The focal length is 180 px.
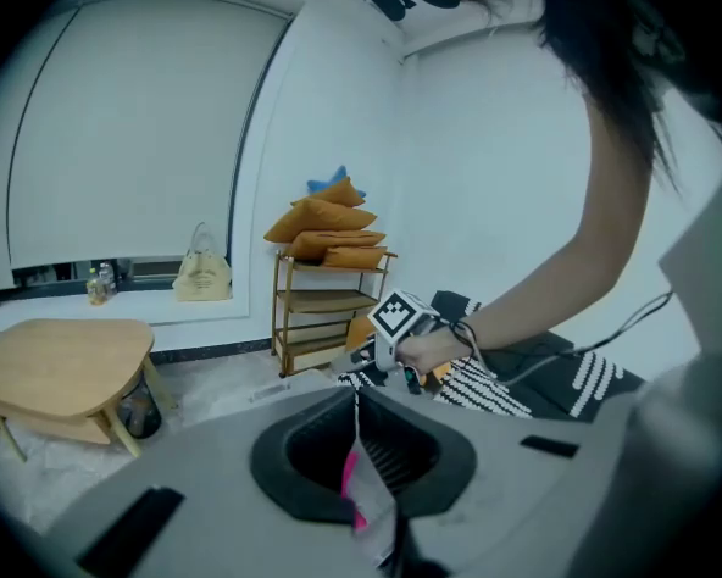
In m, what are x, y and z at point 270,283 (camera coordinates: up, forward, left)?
(0.036, 1.078, 0.570)

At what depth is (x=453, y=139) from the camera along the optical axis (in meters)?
0.995

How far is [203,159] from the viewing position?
703 millimetres

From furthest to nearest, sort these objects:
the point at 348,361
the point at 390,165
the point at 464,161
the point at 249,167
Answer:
the point at 390,165 > the point at 464,161 > the point at 249,167 > the point at 348,361

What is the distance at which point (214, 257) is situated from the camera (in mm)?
879

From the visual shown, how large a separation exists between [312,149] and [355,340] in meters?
1.143

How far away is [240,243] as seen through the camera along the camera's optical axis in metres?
0.899

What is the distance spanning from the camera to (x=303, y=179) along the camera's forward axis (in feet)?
3.284

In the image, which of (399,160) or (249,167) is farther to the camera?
(399,160)

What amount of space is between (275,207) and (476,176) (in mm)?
1226

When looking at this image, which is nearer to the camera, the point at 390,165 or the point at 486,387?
the point at 486,387

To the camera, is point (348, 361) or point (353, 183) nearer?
point (348, 361)

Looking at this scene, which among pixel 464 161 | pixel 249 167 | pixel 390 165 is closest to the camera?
pixel 249 167

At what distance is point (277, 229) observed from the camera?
0.850 metres

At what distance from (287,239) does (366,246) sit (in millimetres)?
446

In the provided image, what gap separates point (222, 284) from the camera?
91.9 centimetres

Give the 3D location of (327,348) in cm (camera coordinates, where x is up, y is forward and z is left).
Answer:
(-37.9, 112.7, 21.3)

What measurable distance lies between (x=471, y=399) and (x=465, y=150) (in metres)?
1.389

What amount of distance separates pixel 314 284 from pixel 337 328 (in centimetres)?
40.8

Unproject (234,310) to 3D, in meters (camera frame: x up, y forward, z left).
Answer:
(-0.127, 0.975, 0.765)

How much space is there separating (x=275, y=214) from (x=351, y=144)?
28.42 inches

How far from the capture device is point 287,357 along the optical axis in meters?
0.948

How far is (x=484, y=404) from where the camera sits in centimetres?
54.0
